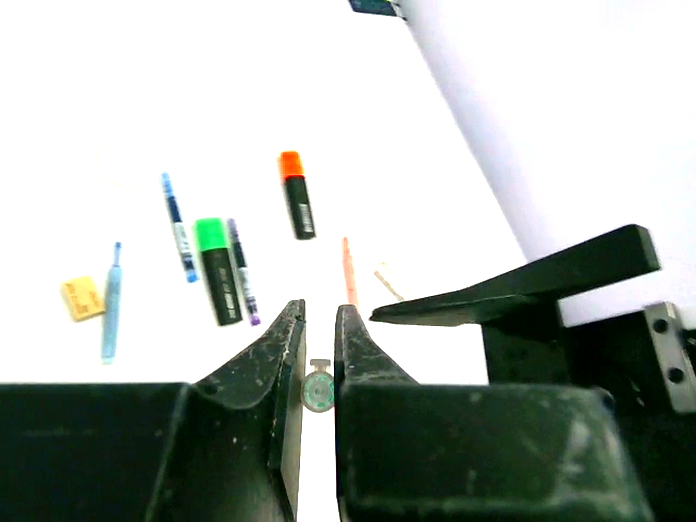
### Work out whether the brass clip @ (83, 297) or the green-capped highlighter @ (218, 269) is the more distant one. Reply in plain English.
The green-capped highlighter is the farther one.

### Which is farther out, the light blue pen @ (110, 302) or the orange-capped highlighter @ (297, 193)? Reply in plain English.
My answer is the orange-capped highlighter.

